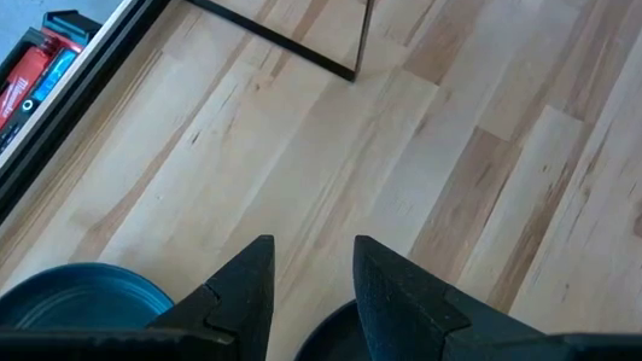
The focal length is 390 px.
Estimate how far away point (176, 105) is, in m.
0.371
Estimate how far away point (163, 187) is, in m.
0.351
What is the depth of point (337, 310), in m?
0.290
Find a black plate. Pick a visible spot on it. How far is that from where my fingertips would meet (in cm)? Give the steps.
Where the fingertips would meet: at (318, 254), depth ≈ 11.0 cm
Black plate: at (93, 296), depth ≈ 31.6 cm
Ahead = object depth - fingertip depth = 31.6 - 11.0 = 20.6 cm
Right of the fingertips ≈ -16.4 cm
Down from the fingertips ≈ 7.1 cm
Total distance = √(ahead² + right² + down²) = √(20.6² + (-16.4)² + 7.1²) = 27.3 cm
